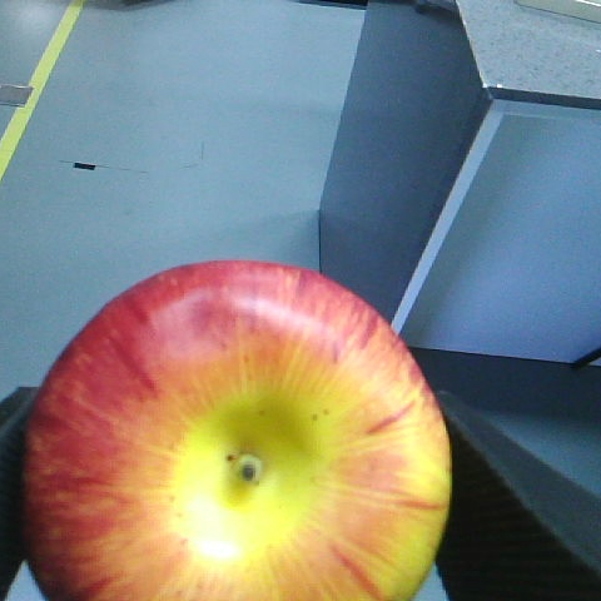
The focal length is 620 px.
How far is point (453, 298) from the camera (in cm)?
139.3
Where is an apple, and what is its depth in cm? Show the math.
Pixel: (237, 437)
Edge pixels: (26, 430), (445, 430)
Size in the image = 445 - 26 = 419 px
Actual size ≈ 7.0 cm
Depth = focal length · actual size / size in the image = 620 · 7.0 / 419 = 10.4 cm
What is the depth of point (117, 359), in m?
0.104
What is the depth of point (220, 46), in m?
2.411
